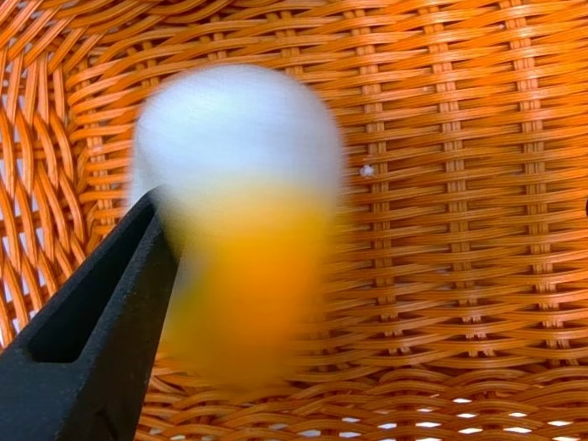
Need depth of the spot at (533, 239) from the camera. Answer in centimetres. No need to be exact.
Its depth is about 16 centimetres.
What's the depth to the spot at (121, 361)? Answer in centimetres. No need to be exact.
About 9 centimetres from the camera.
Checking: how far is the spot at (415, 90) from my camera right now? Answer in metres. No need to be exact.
Depth: 0.16 metres.
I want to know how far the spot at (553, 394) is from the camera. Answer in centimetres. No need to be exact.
Estimated at 15 centimetres.
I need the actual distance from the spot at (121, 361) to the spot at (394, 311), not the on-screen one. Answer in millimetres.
roughly 103 millimetres
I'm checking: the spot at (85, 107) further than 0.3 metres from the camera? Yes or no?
no
